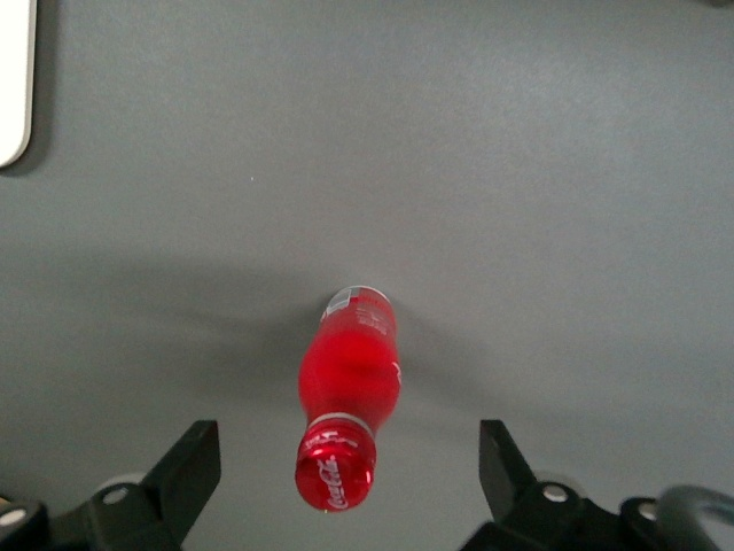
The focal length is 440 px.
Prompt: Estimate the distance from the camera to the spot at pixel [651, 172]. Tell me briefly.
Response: The depth is 30.0 cm.

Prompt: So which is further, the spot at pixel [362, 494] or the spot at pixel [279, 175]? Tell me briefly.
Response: I'd go with the spot at pixel [279, 175].

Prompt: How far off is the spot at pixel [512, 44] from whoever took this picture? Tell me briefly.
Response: Approximately 28.5 cm.

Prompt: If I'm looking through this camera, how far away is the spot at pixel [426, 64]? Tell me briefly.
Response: 28.7 cm or so.

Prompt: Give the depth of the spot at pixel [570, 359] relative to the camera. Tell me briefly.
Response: 32.8 cm, roughly.

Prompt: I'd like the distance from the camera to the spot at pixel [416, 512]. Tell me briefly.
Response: The depth is 35.4 cm.

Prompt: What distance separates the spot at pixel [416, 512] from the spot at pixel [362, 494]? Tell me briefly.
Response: The distance is about 23.9 cm.

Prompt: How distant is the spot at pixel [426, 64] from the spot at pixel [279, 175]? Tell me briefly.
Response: roughly 12.1 cm

